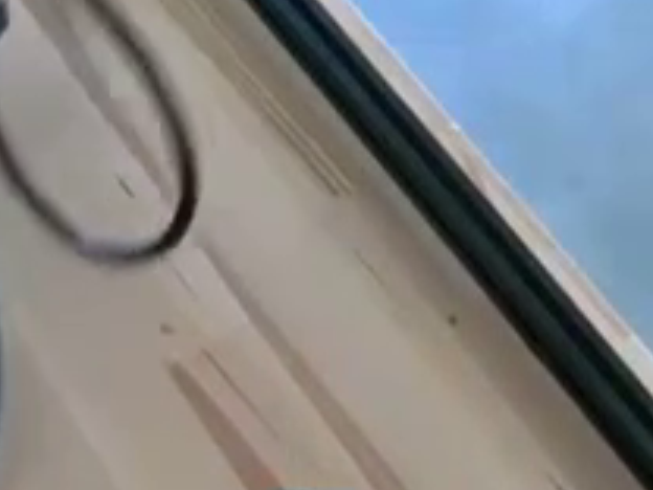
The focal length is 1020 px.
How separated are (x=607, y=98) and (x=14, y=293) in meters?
1.320

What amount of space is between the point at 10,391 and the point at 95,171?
0.376ft

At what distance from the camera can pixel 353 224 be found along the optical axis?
1.585 feet

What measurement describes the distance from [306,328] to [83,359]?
99 millimetres

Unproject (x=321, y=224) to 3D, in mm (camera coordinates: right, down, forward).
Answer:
(-4, -8, 481)

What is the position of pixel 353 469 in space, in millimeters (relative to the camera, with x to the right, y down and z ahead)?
(10, 95, 426)

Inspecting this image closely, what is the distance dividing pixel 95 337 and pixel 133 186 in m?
0.078

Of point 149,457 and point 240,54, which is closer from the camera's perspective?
point 149,457

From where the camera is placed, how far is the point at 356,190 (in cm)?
49.3

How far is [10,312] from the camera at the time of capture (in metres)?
0.435

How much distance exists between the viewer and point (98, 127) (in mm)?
488

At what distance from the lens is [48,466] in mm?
405

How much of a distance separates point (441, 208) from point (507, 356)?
0.246 feet

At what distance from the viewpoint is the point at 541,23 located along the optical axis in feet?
5.462

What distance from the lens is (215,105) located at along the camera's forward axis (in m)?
0.504

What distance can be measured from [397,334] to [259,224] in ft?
0.267

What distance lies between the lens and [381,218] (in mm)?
487

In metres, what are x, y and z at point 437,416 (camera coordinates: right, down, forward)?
(0.047, 0.075, 0.444)

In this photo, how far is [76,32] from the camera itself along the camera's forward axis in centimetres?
51.2
